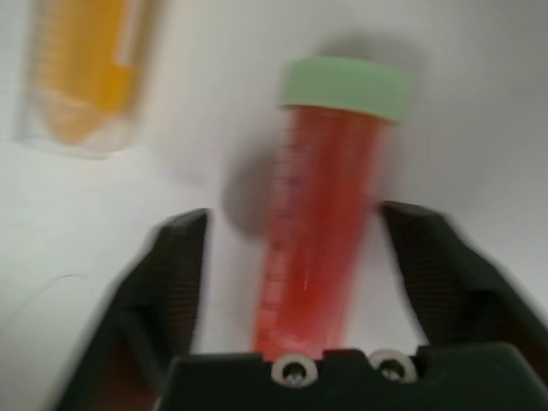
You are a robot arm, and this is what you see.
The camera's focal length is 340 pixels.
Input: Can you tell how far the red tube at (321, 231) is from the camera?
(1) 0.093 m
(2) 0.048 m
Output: (1) 0.093 m
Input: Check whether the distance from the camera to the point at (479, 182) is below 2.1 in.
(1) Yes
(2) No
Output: (2) No
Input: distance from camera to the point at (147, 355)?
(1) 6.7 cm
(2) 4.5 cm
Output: (1) 6.7 cm
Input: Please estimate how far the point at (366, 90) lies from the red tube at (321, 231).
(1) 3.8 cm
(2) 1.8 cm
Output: (1) 3.8 cm
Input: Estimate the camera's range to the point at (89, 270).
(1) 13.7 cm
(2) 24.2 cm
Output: (1) 13.7 cm
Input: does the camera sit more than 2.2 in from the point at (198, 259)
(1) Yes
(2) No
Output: (1) Yes
